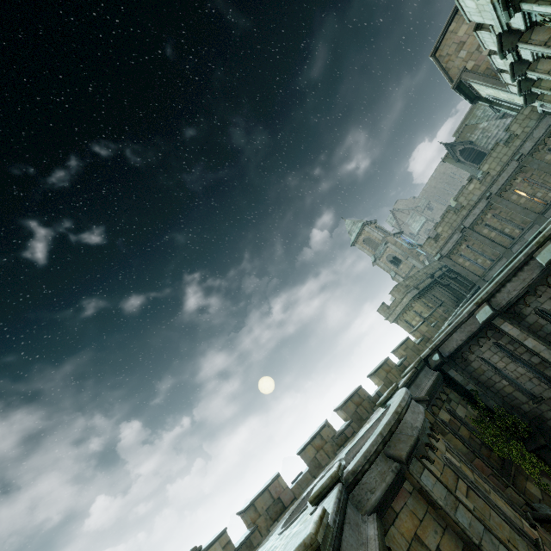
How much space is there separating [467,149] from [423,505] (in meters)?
53.6

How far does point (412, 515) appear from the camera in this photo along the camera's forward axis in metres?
6.42

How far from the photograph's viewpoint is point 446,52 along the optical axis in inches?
824

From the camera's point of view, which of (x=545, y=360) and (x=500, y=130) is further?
(x=500, y=130)

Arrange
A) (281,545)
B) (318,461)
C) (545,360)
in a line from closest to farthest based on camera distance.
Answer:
(281,545)
(545,360)
(318,461)

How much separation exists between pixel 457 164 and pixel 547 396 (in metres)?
38.4

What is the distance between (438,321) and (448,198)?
6314 centimetres

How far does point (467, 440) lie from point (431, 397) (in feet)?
6.27

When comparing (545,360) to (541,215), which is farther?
(541,215)

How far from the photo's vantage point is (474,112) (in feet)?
139

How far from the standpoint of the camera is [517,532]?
6.83 m

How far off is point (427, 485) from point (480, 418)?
27.8 ft

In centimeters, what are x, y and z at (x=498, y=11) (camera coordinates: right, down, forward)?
(697, -827, 863)

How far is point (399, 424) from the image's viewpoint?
774 cm

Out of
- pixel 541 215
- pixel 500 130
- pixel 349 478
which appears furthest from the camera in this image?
pixel 500 130

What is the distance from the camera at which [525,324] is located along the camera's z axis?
1142cm

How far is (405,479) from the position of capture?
6.90 meters

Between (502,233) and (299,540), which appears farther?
(502,233)

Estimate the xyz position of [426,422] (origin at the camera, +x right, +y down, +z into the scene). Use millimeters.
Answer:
(5004, 4862, 9125)

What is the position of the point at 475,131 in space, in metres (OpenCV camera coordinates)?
(27.52, -19.83, 37.88)

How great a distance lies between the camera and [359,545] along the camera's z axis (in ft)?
16.0

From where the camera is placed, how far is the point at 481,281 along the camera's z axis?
81.1ft

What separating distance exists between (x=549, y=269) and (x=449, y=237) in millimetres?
16733
